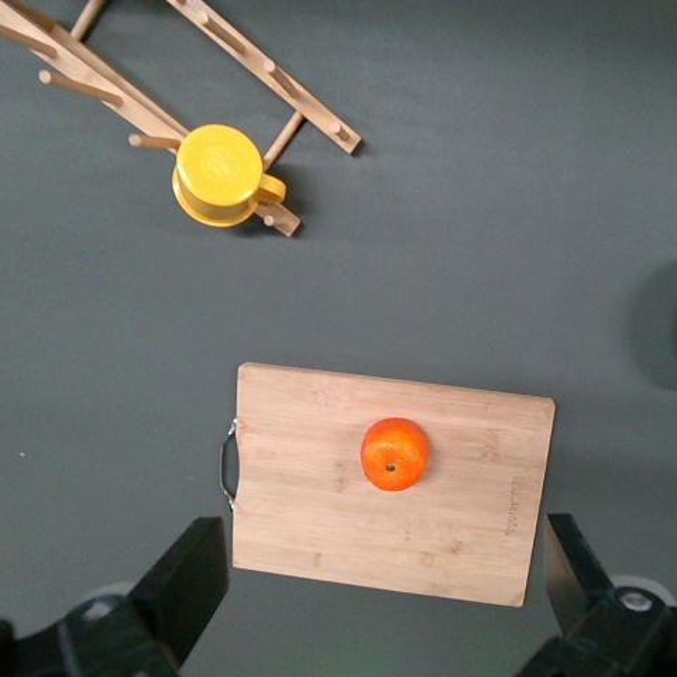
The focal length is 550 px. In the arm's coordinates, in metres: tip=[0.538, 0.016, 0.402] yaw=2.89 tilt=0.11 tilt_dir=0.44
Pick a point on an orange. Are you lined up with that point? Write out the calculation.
Orange: at (394, 454)
Going straight down, the gripper lands at: (444, 343)
Error right in the picture ≈ -0.046 m
Error up in the picture ≈ -0.097 m
Picture right, in the arm's axes = (cos(yaw), sin(yaw)) = (cos(2.89), sin(2.89)) = (-0.969, 0.249)
Picture up, in the arm's axes = (-sin(yaw), cos(yaw)) = (-0.249, -0.969)
Move = error right * picture right + error up * picture up = -0.046 * (-0.969, 0.249) + (-0.097) * (-0.249, -0.969) = (0.069, 0.083) m
Target = tip + move = (0.538, 0.016) + (0.069, 0.083) = (0.607, 0.099) m
Distance to move = sqrt(0.069^2 + 0.083^2) = 0.108 m
Lined up (within 0.02 m)? 0.108 >= 0.02, so no
